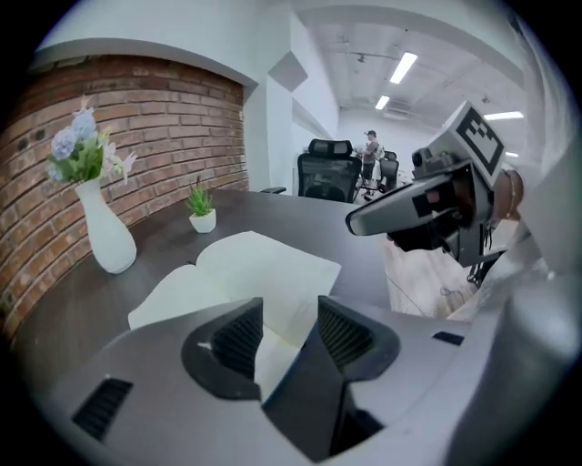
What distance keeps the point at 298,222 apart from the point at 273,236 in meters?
0.090

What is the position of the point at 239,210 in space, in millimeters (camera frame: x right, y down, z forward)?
(-172, -72, 435)

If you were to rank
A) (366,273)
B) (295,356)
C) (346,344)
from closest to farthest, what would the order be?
(346,344), (295,356), (366,273)

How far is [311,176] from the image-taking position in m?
1.085

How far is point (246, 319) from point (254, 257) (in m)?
0.169

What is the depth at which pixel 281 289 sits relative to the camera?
177 millimetres

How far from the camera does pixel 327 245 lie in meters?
0.284

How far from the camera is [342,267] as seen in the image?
230mm

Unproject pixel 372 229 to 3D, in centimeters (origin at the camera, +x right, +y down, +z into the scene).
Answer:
(7.9, -0.2, 12.3)

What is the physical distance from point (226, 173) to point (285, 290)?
2.884 ft

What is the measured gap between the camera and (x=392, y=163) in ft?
7.063

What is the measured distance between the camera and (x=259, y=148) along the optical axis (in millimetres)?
863

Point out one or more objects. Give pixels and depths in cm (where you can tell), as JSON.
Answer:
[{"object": "brick wall", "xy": [145, 146]}, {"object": "book", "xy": [238, 271], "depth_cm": 20.3}]

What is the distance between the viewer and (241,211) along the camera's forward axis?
0.431 meters

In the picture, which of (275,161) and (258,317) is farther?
(275,161)

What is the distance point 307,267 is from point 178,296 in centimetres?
20.2

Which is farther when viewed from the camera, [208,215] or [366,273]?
[208,215]

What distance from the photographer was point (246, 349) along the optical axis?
0.216 ft
